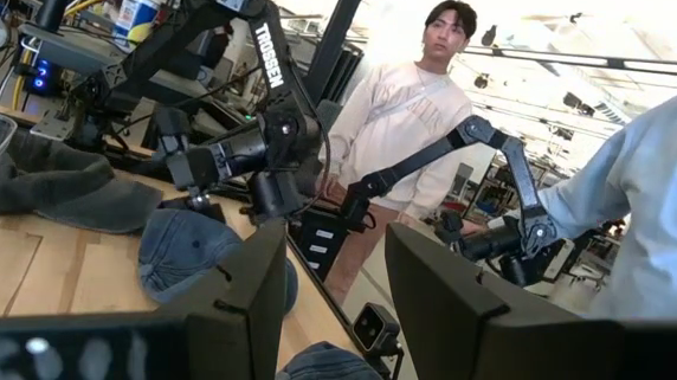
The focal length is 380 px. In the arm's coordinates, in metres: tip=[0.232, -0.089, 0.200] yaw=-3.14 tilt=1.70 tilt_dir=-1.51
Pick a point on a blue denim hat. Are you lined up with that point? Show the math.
Blue denim hat: pixel (188, 242)
Going straight down, the gripper lands: below the picture
Gap right in the picture ≈ -0.077 m
Gap up in the picture ≈ 0.279 m
Picture right, in the arm's axes = (cos(yaw), sin(yaw)) = (cos(-3.14), sin(-3.14)) = (-1.000, -0.002)
Picture up, in the arm's axes = (-sin(yaw), cos(yaw)) = (0.002, -1.000)
Move = gap right × picture right + gap up × picture up = -0.077 × (-1.000, -0.002) + 0.279 × (0.002, -1.000) = (0.078, -0.279) m
Target = tip + move = (0.232, -0.089) + (0.078, -0.279) = (0.310, -0.368) m
Distance to move = √(0.078² + (-0.279)²) = 0.290 m
Lined up (within 0.02 m)? 0.290 ≥ 0.02, so no
